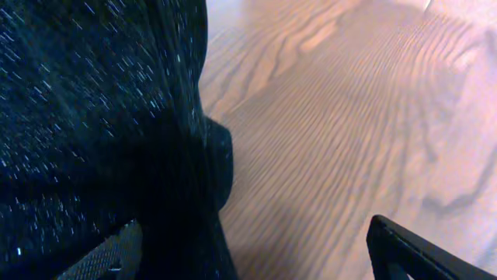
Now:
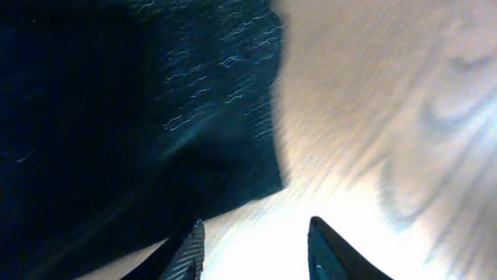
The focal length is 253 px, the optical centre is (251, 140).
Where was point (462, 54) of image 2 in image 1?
[437, 193]
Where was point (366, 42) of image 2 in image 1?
[315, 181]
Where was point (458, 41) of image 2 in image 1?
[428, 177]
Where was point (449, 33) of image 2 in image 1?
[414, 168]
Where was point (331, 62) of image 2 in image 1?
[271, 208]
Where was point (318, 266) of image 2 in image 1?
on the gripper
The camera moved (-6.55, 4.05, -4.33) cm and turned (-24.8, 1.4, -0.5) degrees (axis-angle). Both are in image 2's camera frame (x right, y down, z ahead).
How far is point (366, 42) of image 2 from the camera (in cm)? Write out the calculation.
Same point in image 1: (315, 181)
Lens distortion: small
Corrected for the turn = (315, 181) rotated by (24.8, -1.4, 0.5) degrees = (310, 70)
Parallax in x = 310 - 366 = -56 px
Pixels from centre = 310 - 251 = 59 px
Depth = (focal length * move right - pixels from centre * move ahead) / parallax = (253 * (-6.55) - 59 * (-4.33)) / (-56) = (-1657.15 - (-255.47)) / (-56) = -1401.68 / (-56) = 25.0 cm
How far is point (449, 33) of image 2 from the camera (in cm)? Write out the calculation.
Same point in image 1: (414, 168)
Lens distortion: small
Corrected for the turn = (414, 168) rotated by (24.8, -1.4, 0.5) degrees = (413, 57)
Parallax in x = 413 - 449 = -36 px
Pixels from centre = 413 - 251 = 162 px
Depth = (focal length * move right - pixels from centre * move ahead) / parallax = (253 * (-6.55) - 162 * (-4.33)) / (-36) = (-1657.15 - (-701.46)) / (-36) = -955.69 / (-36) = 26.5 cm
